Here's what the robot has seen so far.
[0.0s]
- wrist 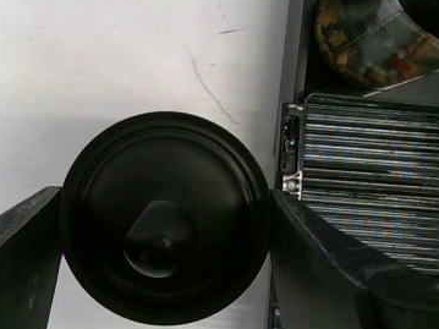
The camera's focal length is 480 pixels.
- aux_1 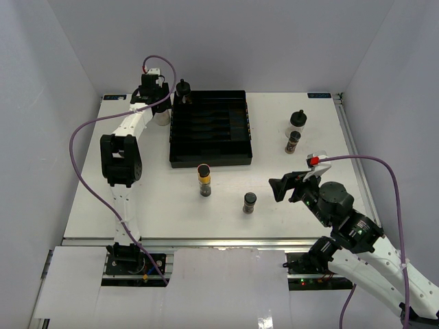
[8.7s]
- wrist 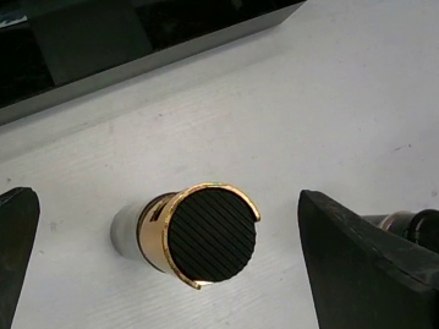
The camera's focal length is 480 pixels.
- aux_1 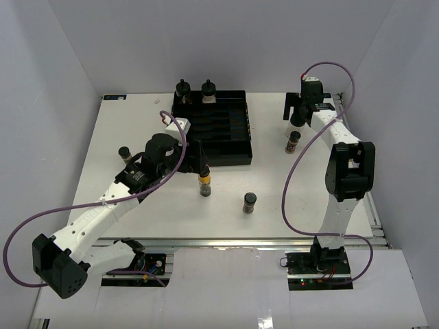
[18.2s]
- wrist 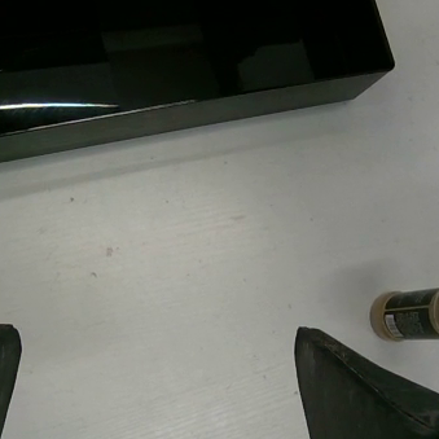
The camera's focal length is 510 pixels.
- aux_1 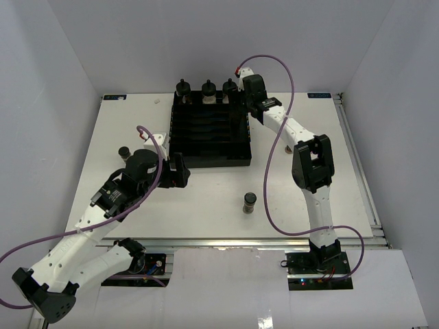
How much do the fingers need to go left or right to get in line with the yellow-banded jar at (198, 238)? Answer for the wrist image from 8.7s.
About 1.2 cm right, I think.
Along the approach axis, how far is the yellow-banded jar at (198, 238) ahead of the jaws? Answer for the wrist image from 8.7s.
1.1 cm.
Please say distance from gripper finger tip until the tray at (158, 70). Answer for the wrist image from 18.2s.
approx 29.2 cm
